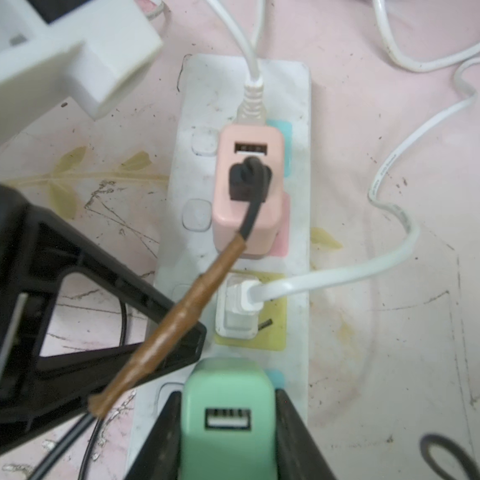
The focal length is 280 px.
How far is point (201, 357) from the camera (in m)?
0.13
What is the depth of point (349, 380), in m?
0.16
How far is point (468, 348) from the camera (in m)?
0.16
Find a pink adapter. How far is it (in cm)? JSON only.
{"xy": [243, 140], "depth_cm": 11.2}
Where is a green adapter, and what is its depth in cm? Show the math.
Location: (229, 470)
Opposite edges: (181, 429), (275, 429)
Apparent size = 275 − 181 = 94 px
True size ≈ 2.5 cm
Distance = focal length × true size ÷ apparent size = 280 × 2.5 ÷ 94 = 7.4 cm
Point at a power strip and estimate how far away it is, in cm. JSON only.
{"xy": [213, 79], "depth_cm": 17.2}
